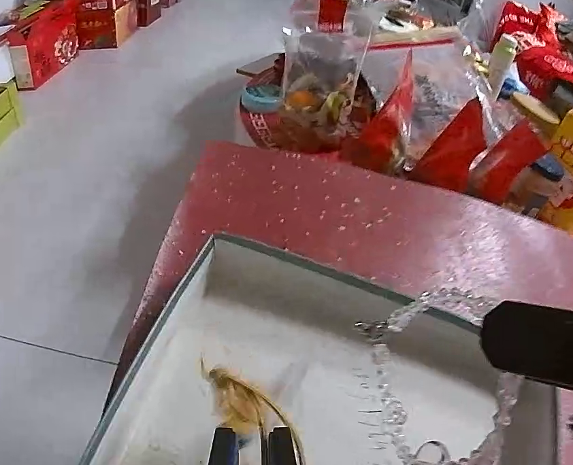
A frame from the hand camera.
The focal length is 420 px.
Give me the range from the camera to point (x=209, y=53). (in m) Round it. 1.97
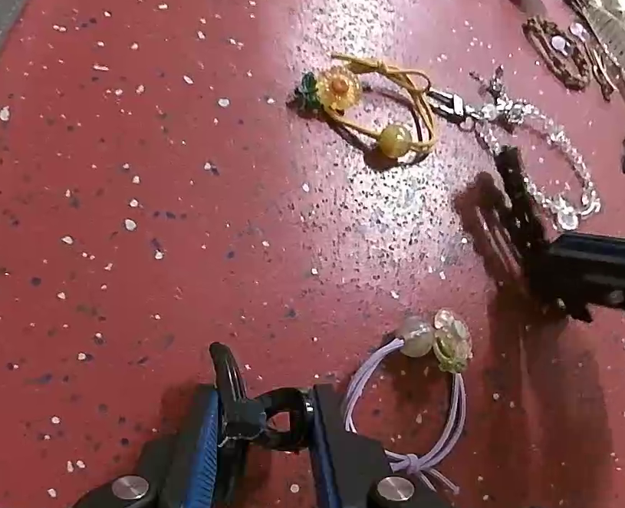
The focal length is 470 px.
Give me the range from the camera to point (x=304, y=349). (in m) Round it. 0.15
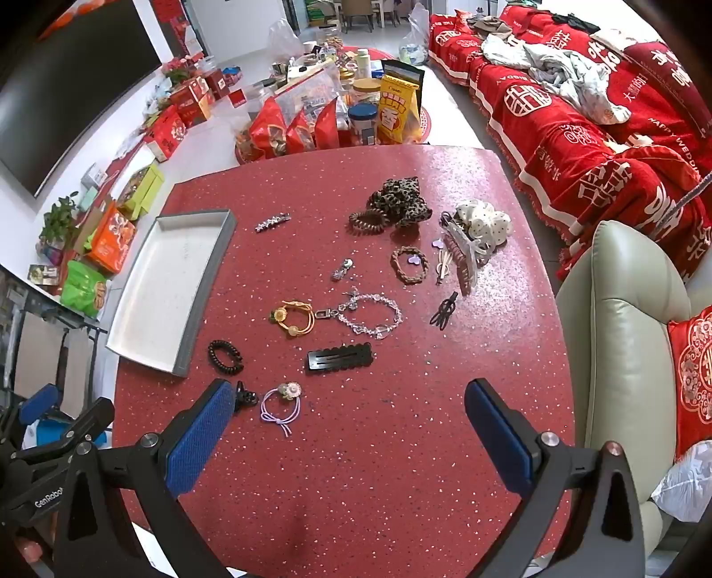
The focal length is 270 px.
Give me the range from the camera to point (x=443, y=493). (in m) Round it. 0.26
